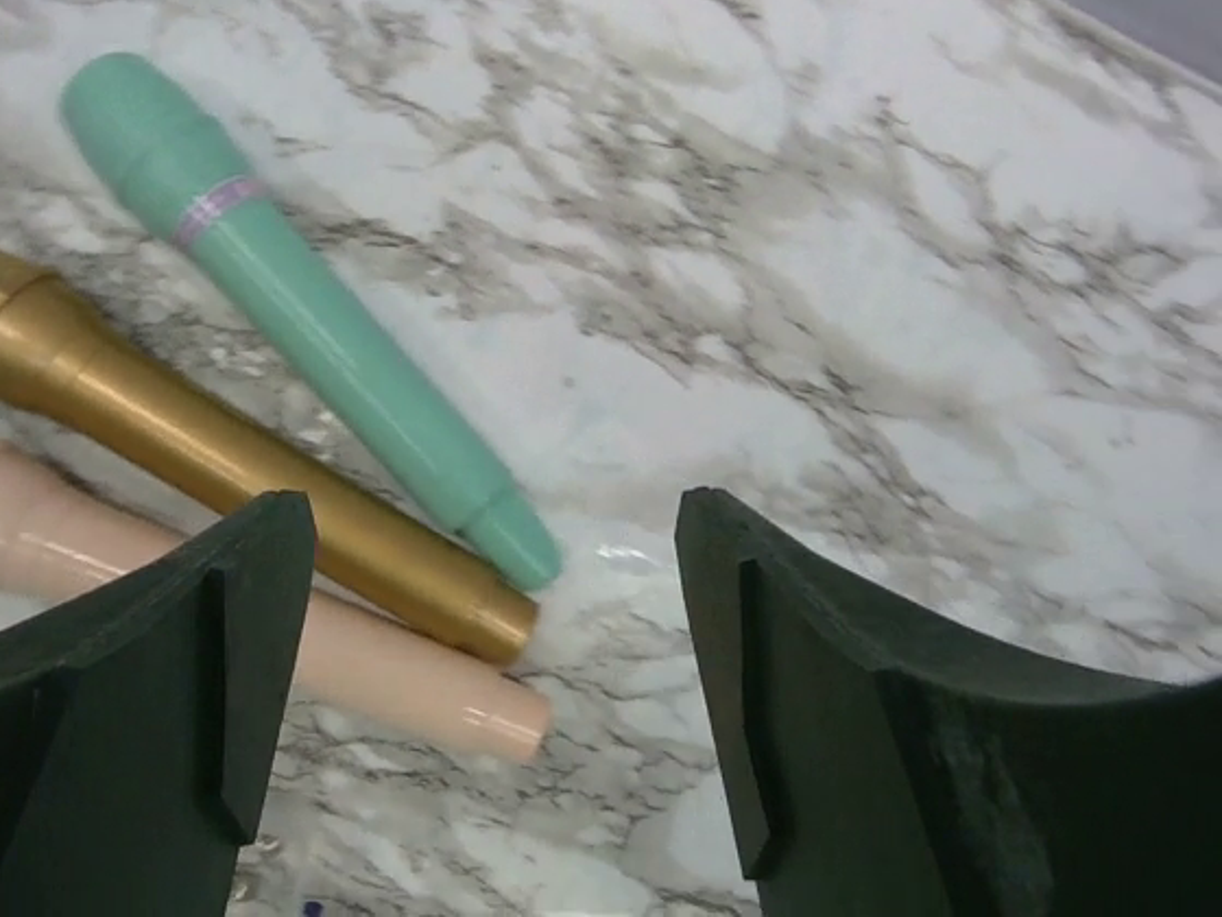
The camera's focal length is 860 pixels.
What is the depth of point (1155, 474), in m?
0.35
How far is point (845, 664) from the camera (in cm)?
7.4
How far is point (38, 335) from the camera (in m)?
0.27
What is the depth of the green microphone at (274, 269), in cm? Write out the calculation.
Actual size ≈ 23.2 cm
Opposite edges: (78, 71), (560, 556)
Size in pixels = √((560 - 78)² + (556 - 71)²) = 684 px
Depth = focal length × actual size / size in pixels = 860 × 23.2 / 684 = 29.2 cm
